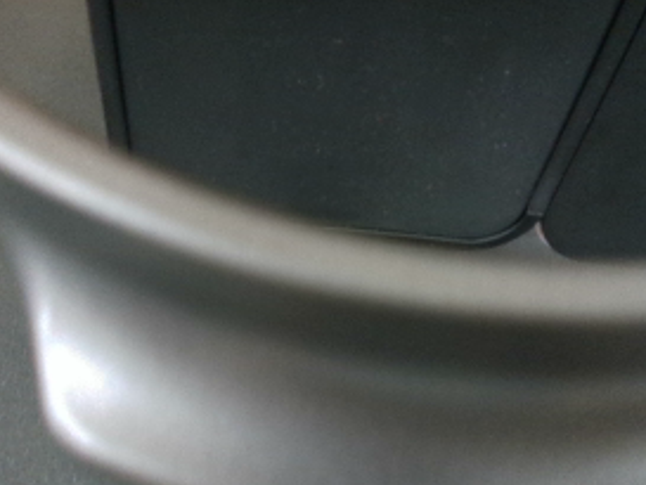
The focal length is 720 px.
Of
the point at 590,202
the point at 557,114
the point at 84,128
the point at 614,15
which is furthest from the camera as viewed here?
the point at 84,128

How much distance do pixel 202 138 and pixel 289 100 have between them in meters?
0.03

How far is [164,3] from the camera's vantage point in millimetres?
164

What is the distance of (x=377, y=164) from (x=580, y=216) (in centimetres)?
6.1

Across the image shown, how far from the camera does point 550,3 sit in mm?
158

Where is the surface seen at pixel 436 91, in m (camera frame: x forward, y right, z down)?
(0.177, 0.028, -0.037)

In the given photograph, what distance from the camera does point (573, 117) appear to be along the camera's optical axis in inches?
7.08

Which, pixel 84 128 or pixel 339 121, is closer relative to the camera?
pixel 339 121

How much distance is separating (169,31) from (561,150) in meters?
0.10

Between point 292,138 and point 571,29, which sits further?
point 292,138

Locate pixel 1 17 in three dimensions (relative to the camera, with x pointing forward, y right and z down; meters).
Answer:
(0.434, -0.189, -0.132)

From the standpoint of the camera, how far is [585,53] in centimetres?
16.6

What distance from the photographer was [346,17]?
6.44 inches

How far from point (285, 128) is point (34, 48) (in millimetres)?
289

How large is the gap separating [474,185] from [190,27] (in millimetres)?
85

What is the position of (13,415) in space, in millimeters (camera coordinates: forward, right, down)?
(277, -117, 65)

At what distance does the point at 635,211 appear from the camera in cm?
20.2

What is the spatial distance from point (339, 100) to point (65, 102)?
0.850 ft

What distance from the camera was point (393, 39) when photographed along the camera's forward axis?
0.547 feet

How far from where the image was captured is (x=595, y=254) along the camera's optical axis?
0.22 metres

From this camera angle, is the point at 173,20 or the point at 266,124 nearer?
the point at 173,20

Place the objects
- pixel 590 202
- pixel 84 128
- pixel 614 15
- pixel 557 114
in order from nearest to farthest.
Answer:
pixel 614 15 < pixel 557 114 < pixel 590 202 < pixel 84 128

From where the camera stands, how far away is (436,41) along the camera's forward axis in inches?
6.56
